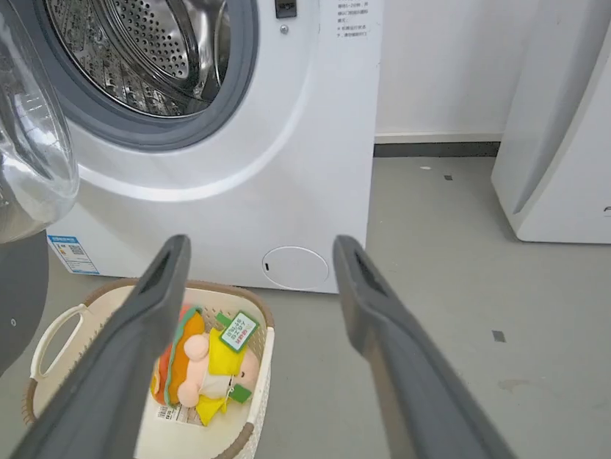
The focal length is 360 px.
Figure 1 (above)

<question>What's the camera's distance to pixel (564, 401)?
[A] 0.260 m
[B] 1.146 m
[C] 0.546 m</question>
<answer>C</answer>
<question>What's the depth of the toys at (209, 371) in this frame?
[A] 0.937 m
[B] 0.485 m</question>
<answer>B</answer>
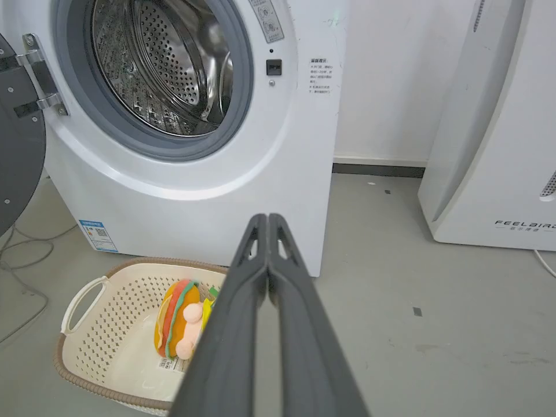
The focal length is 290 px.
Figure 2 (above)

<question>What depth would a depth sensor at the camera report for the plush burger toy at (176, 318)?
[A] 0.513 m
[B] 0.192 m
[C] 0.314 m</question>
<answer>A</answer>
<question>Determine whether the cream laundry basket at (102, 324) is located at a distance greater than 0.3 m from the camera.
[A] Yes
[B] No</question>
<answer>A</answer>
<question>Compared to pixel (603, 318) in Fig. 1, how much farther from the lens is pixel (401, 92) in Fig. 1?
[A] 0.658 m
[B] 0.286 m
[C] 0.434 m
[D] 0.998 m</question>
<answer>B</answer>
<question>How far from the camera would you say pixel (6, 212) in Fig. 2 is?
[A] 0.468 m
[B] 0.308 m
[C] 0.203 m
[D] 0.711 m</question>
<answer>A</answer>
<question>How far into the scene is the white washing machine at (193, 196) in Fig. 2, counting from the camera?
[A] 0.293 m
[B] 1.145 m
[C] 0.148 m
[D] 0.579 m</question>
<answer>D</answer>
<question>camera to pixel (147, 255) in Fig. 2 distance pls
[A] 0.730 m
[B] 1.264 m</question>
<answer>A</answer>
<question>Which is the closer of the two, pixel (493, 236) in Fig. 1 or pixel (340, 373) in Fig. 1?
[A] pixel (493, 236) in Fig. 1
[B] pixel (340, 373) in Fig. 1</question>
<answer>B</answer>
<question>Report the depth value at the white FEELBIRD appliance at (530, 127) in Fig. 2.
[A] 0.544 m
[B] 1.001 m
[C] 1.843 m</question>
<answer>A</answer>
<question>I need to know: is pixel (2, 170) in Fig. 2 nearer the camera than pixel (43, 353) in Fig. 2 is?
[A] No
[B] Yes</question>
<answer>B</answer>
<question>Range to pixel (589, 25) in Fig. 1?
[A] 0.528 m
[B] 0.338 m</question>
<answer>A</answer>
